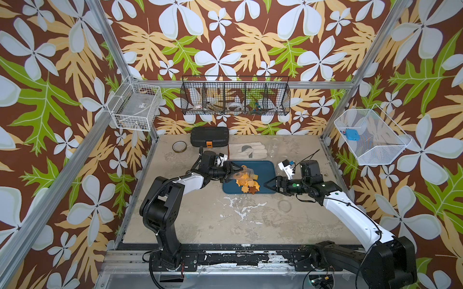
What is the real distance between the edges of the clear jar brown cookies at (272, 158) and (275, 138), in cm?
14.1
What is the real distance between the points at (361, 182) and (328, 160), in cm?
24.9
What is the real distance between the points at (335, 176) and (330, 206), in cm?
59.4
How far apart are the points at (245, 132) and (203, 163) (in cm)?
57.7
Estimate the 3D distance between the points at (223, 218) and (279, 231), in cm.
27.3
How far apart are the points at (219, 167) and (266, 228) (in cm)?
37.4
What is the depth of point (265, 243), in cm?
81.1
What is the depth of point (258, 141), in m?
1.198
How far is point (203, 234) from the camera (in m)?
0.835
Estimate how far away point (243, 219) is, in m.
0.878
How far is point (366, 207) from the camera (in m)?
0.890
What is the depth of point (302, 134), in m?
1.273
